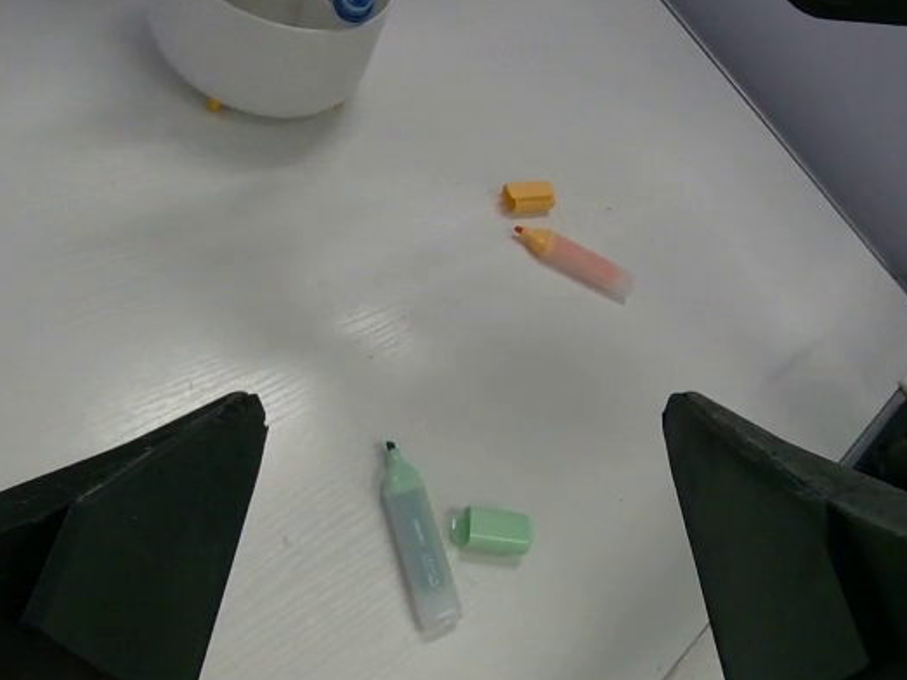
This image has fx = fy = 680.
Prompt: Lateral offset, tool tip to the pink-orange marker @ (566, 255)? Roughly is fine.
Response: 65 mm to the right.

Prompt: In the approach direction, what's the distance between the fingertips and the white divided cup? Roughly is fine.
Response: 298 mm.

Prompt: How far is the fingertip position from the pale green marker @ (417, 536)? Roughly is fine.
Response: 238 mm.

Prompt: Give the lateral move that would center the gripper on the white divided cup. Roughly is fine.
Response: 126 mm to the left.

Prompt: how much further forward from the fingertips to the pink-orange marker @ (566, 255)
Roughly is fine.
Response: 284 mm.

